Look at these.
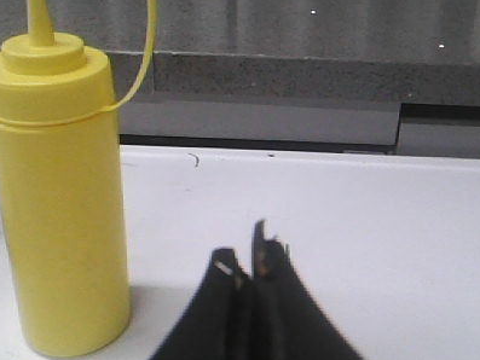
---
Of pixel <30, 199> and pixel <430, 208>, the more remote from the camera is pixel <430, 208>.
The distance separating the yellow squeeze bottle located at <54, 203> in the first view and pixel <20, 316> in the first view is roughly 9 centimetres.
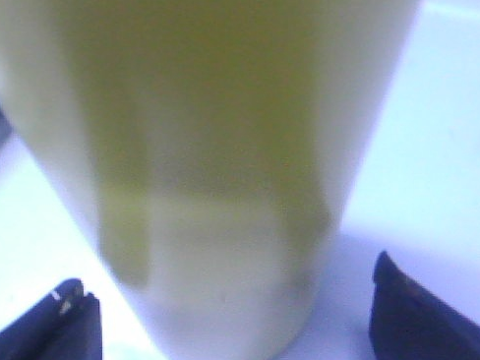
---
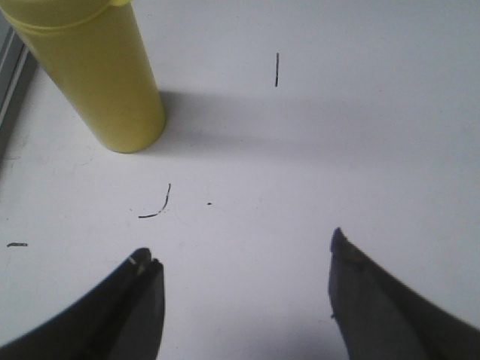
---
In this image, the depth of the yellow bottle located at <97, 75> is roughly 22 centimetres.
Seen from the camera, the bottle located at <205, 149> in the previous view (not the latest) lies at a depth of 6 centimetres.
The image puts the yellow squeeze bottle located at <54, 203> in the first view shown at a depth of 29 centimetres.
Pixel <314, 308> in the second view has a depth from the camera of 17 centimetres.
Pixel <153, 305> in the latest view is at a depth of 11 centimetres.
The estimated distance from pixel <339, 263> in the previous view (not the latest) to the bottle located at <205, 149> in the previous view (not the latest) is 13 centimetres.
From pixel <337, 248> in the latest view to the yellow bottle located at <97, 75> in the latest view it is 18 centimetres.
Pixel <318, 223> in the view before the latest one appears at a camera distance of 9 centimetres.
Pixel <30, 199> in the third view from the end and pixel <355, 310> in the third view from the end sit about 21 centimetres from each other.
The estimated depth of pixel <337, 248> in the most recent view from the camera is 11 centimetres.
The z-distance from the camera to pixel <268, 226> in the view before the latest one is 8 centimetres.
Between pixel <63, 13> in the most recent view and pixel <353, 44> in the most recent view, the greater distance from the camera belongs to pixel <353, 44> in the most recent view.
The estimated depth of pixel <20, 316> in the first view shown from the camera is 34 centimetres.
